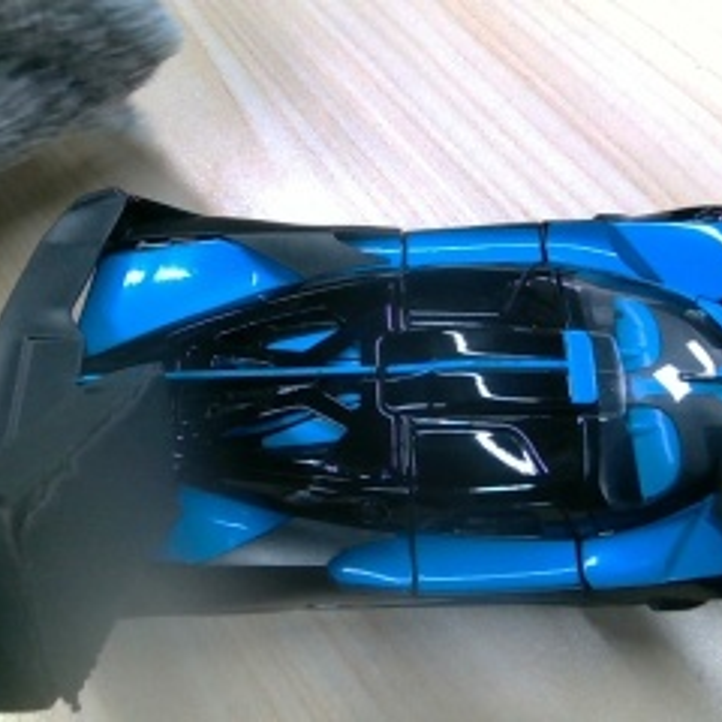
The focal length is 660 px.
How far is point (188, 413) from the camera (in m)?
0.100
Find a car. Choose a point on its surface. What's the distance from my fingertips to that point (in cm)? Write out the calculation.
Where the fingertips would meet: at (438, 398), depth ≈ 11.2 cm
Car: at (452, 386), depth ≈ 9.4 cm
Forward = object depth - fingertip depth = 9.4 - 11.2 = -1.8 cm
Right of the fingertips ≈ 0.1 cm
Down from the fingertips ≈ -0.3 cm
Distance = √(forward² + right² + down²) = √((-1.8)² + 0.1² + (-0.3)²) = 1.8 cm
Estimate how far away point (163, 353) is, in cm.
10.6
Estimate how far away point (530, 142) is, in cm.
15.3
